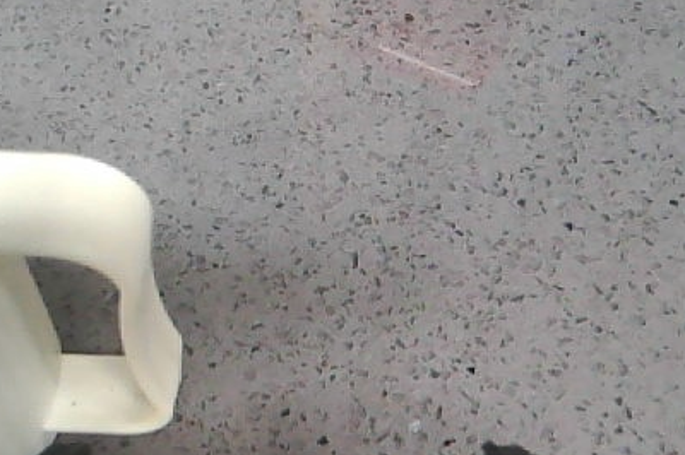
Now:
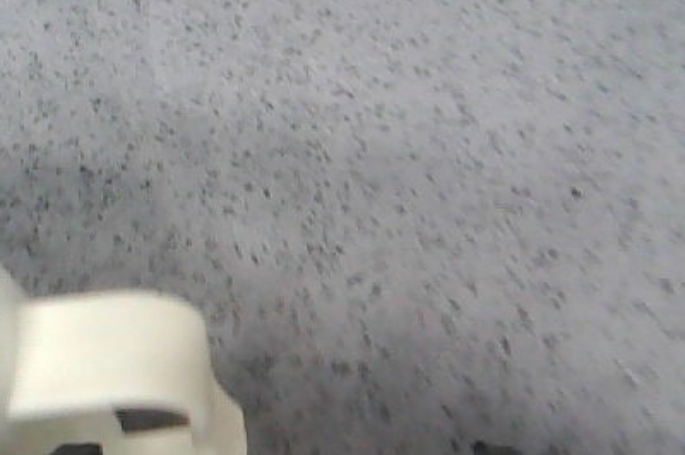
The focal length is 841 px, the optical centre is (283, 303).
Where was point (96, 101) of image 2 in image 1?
out of view
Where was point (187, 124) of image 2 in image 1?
out of view
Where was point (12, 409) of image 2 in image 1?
moved
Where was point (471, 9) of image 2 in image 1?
out of view
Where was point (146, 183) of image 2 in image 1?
out of view
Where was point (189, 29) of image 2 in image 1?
out of view
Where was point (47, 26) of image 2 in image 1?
out of view
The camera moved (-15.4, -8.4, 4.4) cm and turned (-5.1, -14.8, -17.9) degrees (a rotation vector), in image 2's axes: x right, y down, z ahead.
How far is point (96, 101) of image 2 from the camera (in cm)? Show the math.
Match in image 1: out of view, so can't triangulate
Depth by eye: about 25.5 cm
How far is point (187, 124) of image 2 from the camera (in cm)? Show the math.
Match in image 1: out of view, so can't triangulate
Depth by eye: about 24.8 cm
